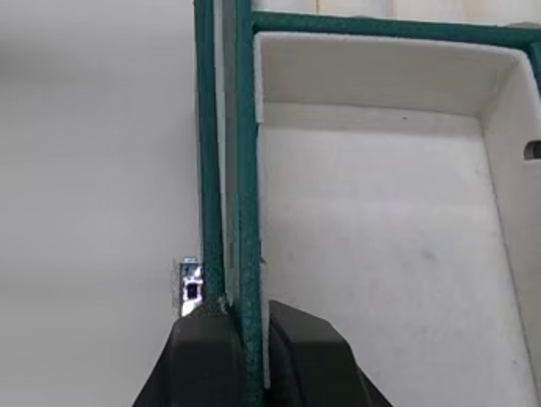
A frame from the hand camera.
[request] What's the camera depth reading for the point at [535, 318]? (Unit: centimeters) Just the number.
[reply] 11.9
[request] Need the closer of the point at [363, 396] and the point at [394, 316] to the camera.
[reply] point at [363, 396]
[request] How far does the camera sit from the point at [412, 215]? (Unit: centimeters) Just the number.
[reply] 13.1
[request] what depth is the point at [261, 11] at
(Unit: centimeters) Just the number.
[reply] 12.4
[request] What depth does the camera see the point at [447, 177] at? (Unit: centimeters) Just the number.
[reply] 13.8
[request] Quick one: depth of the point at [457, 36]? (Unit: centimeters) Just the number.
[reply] 13.0
